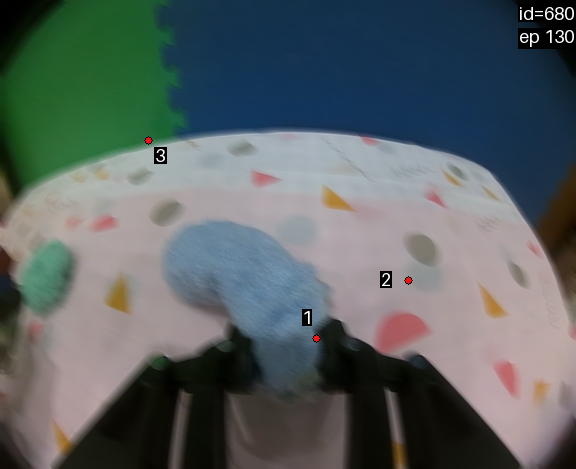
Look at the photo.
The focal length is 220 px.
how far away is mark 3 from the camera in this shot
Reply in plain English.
Estimated at 296mm.
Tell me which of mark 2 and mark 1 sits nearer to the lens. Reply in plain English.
Mark 1 is nearer.
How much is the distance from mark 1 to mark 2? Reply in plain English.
The distance is about 96mm.
